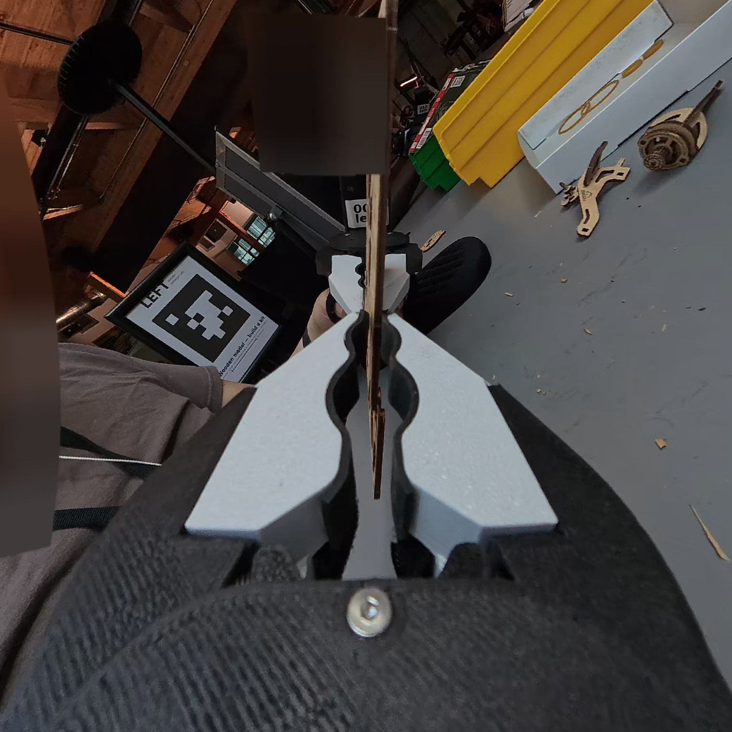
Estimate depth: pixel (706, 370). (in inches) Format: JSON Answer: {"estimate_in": 5.8}
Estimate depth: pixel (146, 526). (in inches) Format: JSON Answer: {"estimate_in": 2.6}
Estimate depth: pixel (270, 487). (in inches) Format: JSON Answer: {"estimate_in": 2.9}
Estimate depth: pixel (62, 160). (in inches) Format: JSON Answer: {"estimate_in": 142.2}
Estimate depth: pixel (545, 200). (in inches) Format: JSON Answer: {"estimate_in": 14.0}
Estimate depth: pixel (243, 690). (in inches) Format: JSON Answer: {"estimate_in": 1.8}
